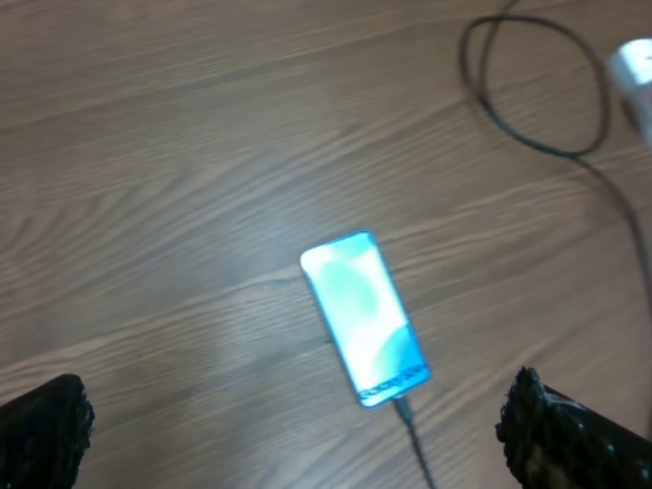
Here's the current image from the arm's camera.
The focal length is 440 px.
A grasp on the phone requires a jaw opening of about 7.2 cm.
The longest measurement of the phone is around 15.8 cm.
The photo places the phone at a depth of 43.0 cm.
